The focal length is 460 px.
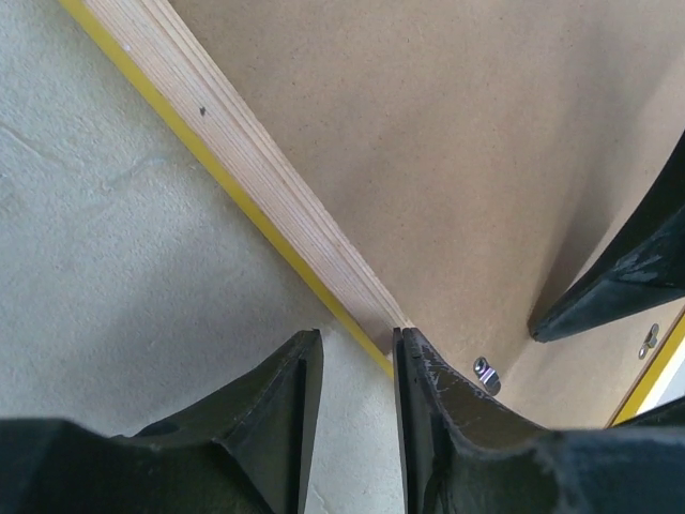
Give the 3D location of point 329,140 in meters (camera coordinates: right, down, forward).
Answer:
(-0.004, -0.037, 0.149)

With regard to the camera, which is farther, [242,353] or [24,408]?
[242,353]

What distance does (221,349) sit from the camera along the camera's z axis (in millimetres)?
145

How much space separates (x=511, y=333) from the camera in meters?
0.200

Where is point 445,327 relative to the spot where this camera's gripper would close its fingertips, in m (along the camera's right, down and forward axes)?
(0.036, 0.002, 0.033)

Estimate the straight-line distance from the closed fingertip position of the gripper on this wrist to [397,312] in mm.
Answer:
17

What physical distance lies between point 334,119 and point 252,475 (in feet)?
0.363

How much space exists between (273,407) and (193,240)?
6.7 centimetres

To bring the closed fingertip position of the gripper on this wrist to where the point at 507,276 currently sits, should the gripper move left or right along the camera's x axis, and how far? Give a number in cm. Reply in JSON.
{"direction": "right", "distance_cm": 6.7}

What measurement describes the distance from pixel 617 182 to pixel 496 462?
23.2 centimetres

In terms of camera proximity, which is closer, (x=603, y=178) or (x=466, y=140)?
(x=466, y=140)

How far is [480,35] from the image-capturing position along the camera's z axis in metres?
0.170

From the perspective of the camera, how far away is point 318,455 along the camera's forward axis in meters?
0.170

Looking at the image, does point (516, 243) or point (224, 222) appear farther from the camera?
point (516, 243)

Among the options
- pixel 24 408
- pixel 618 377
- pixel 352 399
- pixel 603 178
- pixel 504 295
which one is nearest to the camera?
pixel 24 408

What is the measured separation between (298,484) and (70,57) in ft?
0.375

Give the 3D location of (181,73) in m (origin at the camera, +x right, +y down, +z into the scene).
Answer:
(-0.037, -0.043, 0.111)

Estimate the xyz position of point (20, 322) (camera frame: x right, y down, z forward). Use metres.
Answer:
(-0.079, 0.016, 0.120)

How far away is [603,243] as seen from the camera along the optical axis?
8.81 inches

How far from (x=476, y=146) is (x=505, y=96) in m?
0.025

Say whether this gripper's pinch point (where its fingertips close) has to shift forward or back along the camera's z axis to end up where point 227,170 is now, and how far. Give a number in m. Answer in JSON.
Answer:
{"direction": "back", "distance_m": 0.027}

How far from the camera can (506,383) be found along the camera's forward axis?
0.203 meters

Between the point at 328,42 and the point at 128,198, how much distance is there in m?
0.075

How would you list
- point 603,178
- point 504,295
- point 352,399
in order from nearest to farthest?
1. point 352,399
2. point 504,295
3. point 603,178

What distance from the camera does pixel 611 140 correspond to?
0.714 ft

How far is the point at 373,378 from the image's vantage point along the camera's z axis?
17.5cm

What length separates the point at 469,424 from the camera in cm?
7.2
